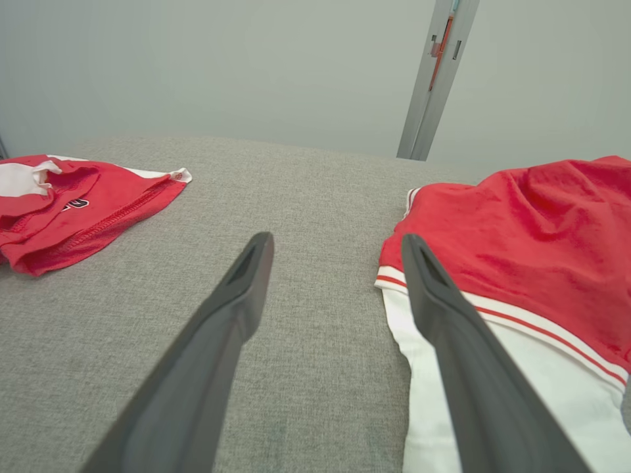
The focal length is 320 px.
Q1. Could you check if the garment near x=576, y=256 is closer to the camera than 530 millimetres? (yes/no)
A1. Yes

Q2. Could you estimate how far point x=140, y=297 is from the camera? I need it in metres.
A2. About 0.21 metres.

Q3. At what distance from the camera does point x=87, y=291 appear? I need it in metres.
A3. Estimated at 0.21 metres.

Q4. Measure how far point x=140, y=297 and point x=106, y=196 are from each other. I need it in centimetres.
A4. Just about 12 centimetres.

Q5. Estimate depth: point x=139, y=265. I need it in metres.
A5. 0.23 metres from the camera.

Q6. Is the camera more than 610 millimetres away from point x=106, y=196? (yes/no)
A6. No

